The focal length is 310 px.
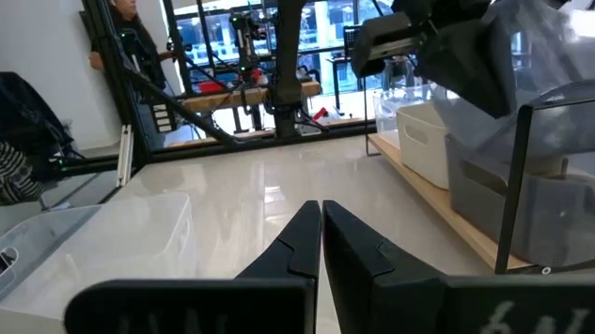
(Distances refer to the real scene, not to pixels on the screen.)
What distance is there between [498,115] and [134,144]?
2.528ft

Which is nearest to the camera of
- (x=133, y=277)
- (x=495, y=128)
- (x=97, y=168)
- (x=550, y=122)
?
(x=550, y=122)

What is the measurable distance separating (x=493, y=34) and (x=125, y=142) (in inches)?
29.87

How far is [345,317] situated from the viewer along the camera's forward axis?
81mm

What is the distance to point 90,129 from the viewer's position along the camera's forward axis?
10.151 feet

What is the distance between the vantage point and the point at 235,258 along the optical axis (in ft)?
1.268

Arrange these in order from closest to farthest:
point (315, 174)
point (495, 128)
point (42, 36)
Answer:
point (495, 128)
point (315, 174)
point (42, 36)

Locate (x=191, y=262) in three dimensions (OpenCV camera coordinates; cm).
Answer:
(-12.7, 11.4, 36.8)

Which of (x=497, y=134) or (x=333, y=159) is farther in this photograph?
(x=333, y=159)

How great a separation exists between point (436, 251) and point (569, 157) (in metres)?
0.167

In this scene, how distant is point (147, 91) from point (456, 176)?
28.53 inches

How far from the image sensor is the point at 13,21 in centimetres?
265.1

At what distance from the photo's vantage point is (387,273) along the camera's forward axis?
6.2 centimetres

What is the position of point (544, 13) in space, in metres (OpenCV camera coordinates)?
(0.180, -0.112, 0.222)

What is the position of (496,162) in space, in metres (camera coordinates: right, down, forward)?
(0.171, -0.004, 0.262)

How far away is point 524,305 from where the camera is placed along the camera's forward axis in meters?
0.037

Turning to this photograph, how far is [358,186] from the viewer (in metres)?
0.530

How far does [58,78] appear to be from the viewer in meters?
2.870

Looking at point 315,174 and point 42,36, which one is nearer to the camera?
point 315,174

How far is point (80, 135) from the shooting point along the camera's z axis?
10.110ft

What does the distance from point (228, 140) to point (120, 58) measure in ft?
0.990

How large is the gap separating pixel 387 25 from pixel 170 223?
1.171 feet

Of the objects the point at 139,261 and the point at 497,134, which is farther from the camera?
the point at 139,261
